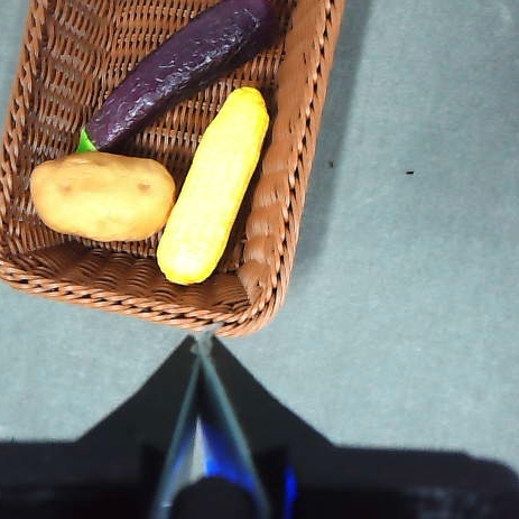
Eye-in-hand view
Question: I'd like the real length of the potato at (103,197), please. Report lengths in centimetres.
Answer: ~8.9 cm

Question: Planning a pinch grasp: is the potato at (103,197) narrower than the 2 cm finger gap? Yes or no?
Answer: no

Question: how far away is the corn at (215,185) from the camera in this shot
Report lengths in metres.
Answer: ~0.315 m

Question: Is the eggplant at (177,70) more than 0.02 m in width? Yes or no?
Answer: yes

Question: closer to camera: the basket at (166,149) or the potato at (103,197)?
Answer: the potato

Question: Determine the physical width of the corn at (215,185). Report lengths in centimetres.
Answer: ~3.8 cm

